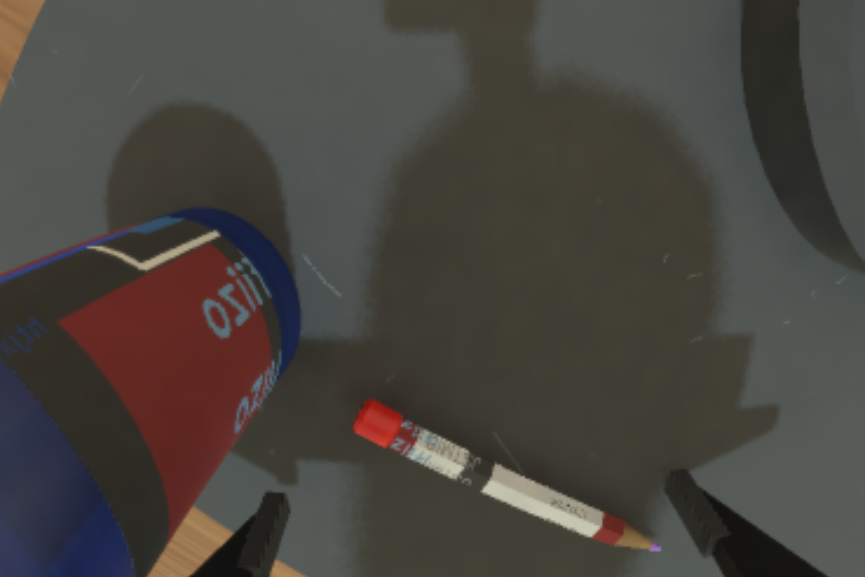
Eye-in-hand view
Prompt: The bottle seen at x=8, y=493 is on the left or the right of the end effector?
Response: left

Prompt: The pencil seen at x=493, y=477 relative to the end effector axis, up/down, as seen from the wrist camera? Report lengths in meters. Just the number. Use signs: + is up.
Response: 0.010

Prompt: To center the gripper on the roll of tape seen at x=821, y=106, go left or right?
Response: right

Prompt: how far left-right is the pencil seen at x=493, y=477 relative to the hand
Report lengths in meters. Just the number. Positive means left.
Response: -0.002

